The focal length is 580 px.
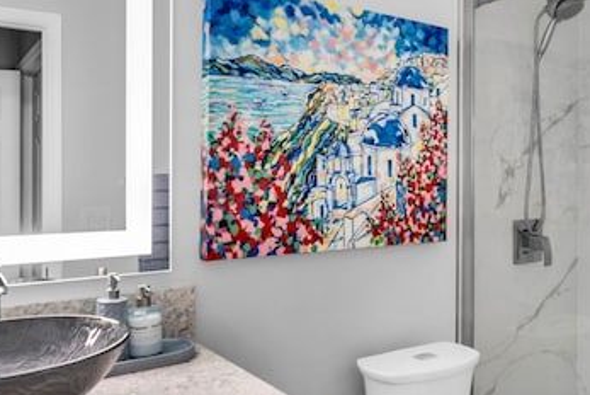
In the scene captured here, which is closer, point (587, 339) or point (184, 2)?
point (184, 2)

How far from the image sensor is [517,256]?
2.06 metres

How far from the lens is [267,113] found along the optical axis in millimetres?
1689

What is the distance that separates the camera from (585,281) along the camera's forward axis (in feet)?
6.06

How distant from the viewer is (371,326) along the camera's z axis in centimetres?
196

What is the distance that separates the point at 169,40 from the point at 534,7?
4.09ft

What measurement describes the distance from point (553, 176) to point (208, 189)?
3.80 feet

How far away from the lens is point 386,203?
1.95 m

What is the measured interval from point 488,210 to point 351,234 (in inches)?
23.6

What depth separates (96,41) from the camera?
1.52 metres

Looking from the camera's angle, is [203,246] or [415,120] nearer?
[203,246]

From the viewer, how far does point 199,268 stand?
163 centimetres

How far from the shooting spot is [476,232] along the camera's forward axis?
2143 mm

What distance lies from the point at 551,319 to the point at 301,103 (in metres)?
1.14

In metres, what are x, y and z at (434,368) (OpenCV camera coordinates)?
(0.43, 0.52, 1.77)

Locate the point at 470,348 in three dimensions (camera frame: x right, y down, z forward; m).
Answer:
(0.63, 0.53, 2.04)

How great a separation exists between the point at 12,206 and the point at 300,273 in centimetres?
80

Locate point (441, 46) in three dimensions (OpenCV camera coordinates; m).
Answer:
(0.54, -0.55, 2.08)

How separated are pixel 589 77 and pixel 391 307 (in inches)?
39.2

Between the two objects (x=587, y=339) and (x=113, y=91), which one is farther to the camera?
(x=587, y=339)

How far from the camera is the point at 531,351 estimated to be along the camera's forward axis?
2026mm
